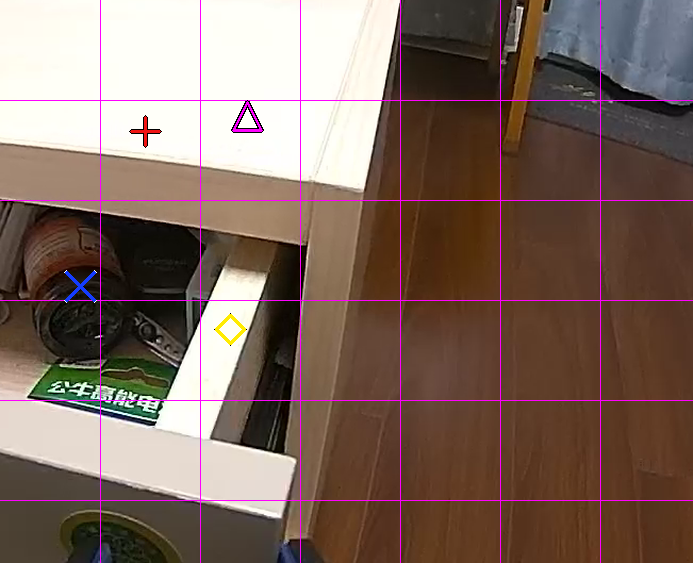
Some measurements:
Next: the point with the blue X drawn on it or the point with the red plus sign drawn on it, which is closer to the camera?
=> the point with the red plus sign drawn on it
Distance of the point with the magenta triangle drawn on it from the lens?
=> 26.4 centimeters
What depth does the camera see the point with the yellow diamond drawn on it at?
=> 23.4 centimeters
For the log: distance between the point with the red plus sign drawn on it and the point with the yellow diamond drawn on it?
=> 7.1 centimeters
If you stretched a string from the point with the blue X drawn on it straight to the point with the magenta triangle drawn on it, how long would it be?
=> 10.2 centimeters
